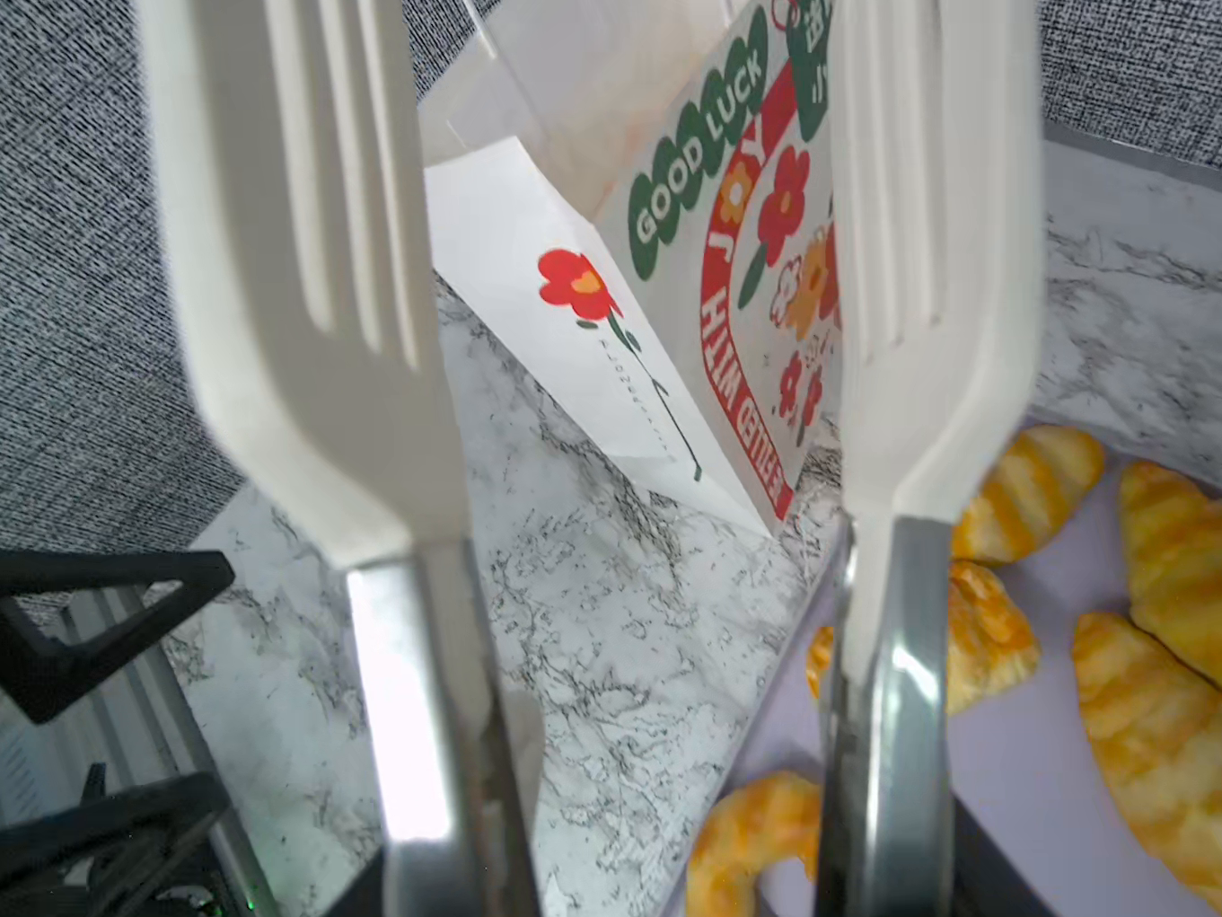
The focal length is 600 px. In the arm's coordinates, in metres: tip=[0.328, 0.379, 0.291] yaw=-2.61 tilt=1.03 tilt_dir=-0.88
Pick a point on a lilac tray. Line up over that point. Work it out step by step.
Lilac tray: at (1026, 780)
Spot straight below the gripper: (820, 769)
Error right in the picture ≈ 0.099 m
Error up in the picture ≈ -0.005 m
Picture right, in the arm's axes = (cos(yaw), sin(yaw)) = (cos(-2.61), sin(-2.61)) = (-0.862, -0.507)
Picture up, in the arm's axes = (-sin(yaw), cos(yaw)) = (0.507, -0.862)
Move = error right × picture right + error up × picture up = 0.099 × (-0.862, -0.507) + (-0.005) × (0.507, -0.862) = (-0.088, -0.046) m
New position = tip + move = (0.328, 0.379) + (-0.088, -0.046) = (0.240, 0.333) m
Length of the move = √((-0.088)² + (-0.046)²) = 0.099 m
Lined up already (within 0.02 m)? 0.099 ≥ 0.02, so no
